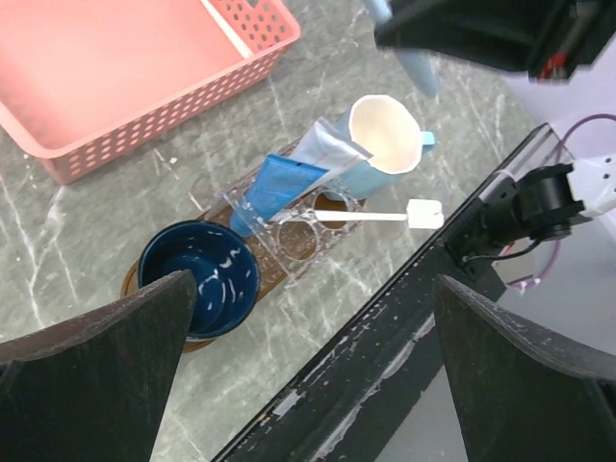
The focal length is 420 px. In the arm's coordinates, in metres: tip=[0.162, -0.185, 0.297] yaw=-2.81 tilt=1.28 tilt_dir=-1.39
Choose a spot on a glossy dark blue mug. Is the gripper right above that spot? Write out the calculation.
Glossy dark blue mug: at (195, 245)
Spot straight below the gripper: (209, 333)
Gap right in the picture ~ -0.012 m
Gap up in the picture ~ 0.076 m
Picture right, in the arm's axes = (cos(yaw), sin(yaw)) = (cos(-2.81), sin(-2.81)) = (-0.946, -0.326)
Picture up, in the arm's axes = (-sin(yaw), cos(yaw)) = (0.326, -0.946)
Move = gap right * picture right + gap up * picture up = -0.012 * (-0.946, -0.326) + 0.076 * (0.326, -0.946) = (0.036, -0.068) m
Goal = tip + move = (0.162, -0.185) + (0.036, -0.068) = (0.198, -0.253) m
Distance to move = sqrt(0.036**2 + (-0.068)**2) = 0.077 m
Lined up (within 0.02 m)? 0.077 >= 0.02, so no
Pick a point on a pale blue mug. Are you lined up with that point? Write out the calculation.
Pale blue mug: at (379, 125)
Spot straight below the gripper: (209, 333)
Gap right in the picture ~ 0.136 m
Gap up in the picture ~ 0.205 m
Picture right, in the arm's axes = (cos(yaw), sin(yaw)) = (cos(-2.81), sin(-2.81)) = (-0.946, -0.326)
Picture up, in the arm's axes = (-sin(yaw), cos(yaw)) = (0.326, -0.946)
Move = gap right * picture right + gap up * picture up = 0.136 * (-0.946, -0.326) + 0.205 * (0.326, -0.946) = (-0.062, -0.238) m
Goal = tip + move = (0.162, -0.185) + (-0.062, -0.238) = (0.100, -0.423) m
Distance to move = sqrt((-0.062)**2 + (-0.238)**2) = 0.246 m
Lined up (within 0.02 m)? 0.246 >= 0.02, so no
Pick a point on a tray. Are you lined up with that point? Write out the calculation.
Tray: at (88, 74)
Spot straight below the gripper: (209, 333)
Gap right in the picture ~ -0.130 m
Gap up in the picture ~ 0.259 m
Picture right, in the arm's axes = (cos(yaw), sin(yaw)) = (cos(-2.81), sin(-2.81)) = (-0.946, -0.326)
Picture up, in the arm's axes = (-sin(yaw), cos(yaw)) = (0.326, -0.946)
Move = gap right * picture right + gap up * picture up = -0.130 * (-0.946, -0.326) + 0.259 * (0.326, -0.946) = (0.207, -0.203) m
Goal = tip + move = (0.162, -0.185) + (0.207, -0.203) = (0.369, -0.388) m
Distance to move = sqrt(0.207**2 + (-0.203)**2) = 0.290 m
Lined up (within 0.02 m)? 0.290 >= 0.02, so no
